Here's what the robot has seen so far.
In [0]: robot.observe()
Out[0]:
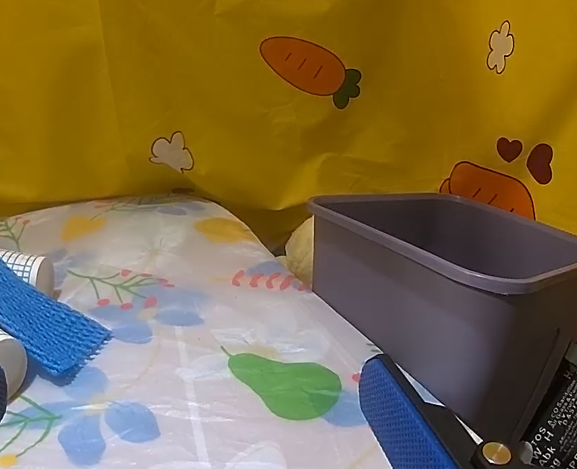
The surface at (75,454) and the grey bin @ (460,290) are 24.9 cm apart.
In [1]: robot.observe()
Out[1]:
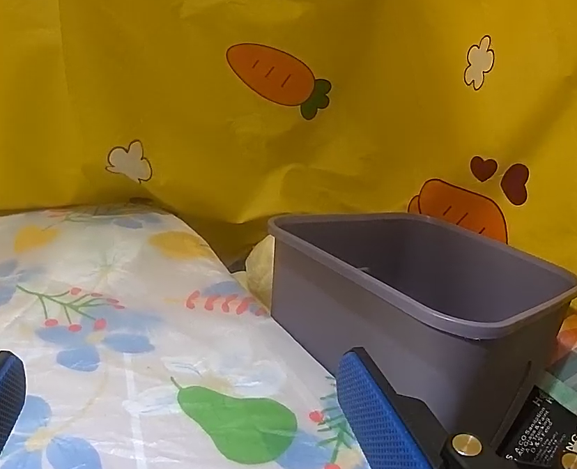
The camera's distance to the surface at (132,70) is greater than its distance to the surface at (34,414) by 26.1 cm.
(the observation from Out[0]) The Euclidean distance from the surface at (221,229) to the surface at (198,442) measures 31.2 cm.
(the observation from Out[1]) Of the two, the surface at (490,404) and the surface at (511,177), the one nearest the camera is the surface at (490,404).
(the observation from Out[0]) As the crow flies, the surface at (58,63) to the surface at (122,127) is 11.9 cm.
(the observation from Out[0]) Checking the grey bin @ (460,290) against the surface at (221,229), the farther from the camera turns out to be the surface at (221,229).
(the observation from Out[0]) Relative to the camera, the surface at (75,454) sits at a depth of 20.5 cm.
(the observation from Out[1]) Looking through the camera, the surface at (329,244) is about 43.4 cm away.
